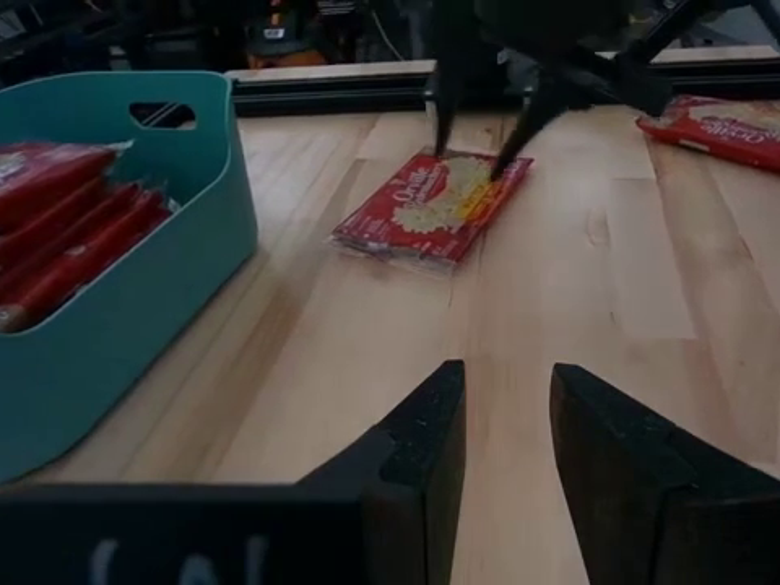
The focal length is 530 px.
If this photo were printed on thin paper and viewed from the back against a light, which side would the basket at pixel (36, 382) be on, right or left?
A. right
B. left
A
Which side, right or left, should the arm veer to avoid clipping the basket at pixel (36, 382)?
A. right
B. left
A
